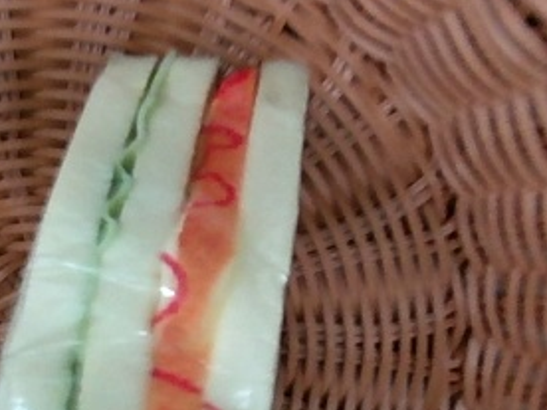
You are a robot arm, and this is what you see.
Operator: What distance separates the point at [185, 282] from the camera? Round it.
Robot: 14 cm.
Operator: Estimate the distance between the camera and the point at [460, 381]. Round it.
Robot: 22 cm.
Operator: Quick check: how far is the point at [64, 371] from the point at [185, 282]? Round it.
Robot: 3 cm.
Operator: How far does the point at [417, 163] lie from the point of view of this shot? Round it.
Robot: 20 cm.
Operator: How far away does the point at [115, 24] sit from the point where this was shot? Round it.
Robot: 19 cm.
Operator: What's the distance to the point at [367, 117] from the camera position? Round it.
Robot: 20 cm.
